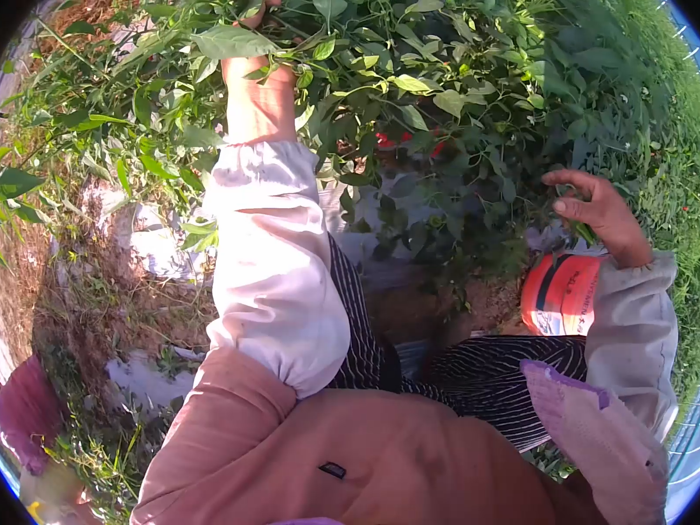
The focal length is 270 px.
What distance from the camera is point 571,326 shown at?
461 millimetres

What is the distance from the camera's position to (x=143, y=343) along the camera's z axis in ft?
2.017

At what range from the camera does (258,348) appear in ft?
0.655

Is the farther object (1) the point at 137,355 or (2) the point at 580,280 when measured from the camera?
(1) the point at 137,355

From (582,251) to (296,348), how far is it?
2.952 ft

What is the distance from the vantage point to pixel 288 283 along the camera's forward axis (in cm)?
22.6

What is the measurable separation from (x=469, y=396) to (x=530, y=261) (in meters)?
0.501

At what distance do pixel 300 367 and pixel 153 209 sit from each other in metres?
0.577

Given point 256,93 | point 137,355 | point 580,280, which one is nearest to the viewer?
point 256,93

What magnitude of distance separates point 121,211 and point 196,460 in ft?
2.263

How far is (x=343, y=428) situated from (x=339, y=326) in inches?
3.79

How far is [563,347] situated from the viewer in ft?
0.962

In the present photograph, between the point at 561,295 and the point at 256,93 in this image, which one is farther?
the point at 561,295

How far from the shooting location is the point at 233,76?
0.178 m

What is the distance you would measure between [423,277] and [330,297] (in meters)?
0.440

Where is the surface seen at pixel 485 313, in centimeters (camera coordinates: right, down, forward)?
(37.8, 14.1, 67.4)

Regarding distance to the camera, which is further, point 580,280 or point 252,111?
point 580,280

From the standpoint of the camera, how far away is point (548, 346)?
32.3 centimetres

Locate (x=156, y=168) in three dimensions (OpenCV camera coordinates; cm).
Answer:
(-26.5, -12.8, 27.9)

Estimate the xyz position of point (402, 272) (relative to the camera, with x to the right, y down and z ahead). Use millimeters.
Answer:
(121, 23, 612)

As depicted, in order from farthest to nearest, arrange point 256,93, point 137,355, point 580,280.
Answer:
1. point 137,355
2. point 580,280
3. point 256,93

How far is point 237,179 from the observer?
0.665 feet

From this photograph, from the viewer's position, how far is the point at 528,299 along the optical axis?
0.651 m
